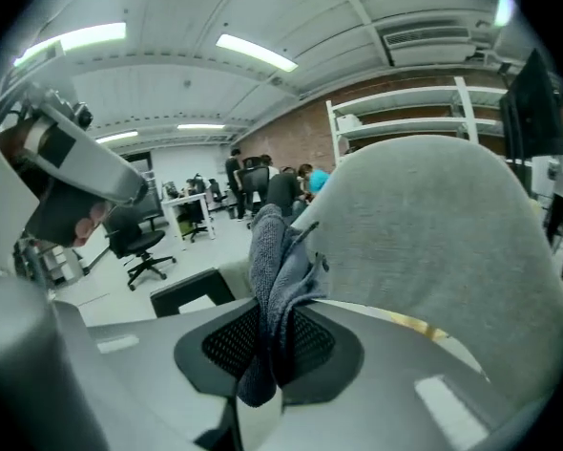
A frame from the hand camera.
Operator: Guess how far pixel (x=243, y=141) is from the lens. Answer in a sentence.
Robot: The camera is separated from pixel (x=243, y=141) by 4.64 metres.
Operator: Which has more distance from the camera: pixel (x=392, y=147) or pixel (x=227, y=120)? Answer in a sentence.
Robot: Between pixel (x=227, y=120) and pixel (x=392, y=147), the greater distance from the camera belongs to pixel (x=227, y=120).
Operator: Given pixel (x=234, y=232) and pixel (x=225, y=119), return the one closer to the camera. Answer in a sentence.
Robot: Checking pixel (x=234, y=232) against pixel (x=225, y=119), the one with less depth is pixel (x=234, y=232).
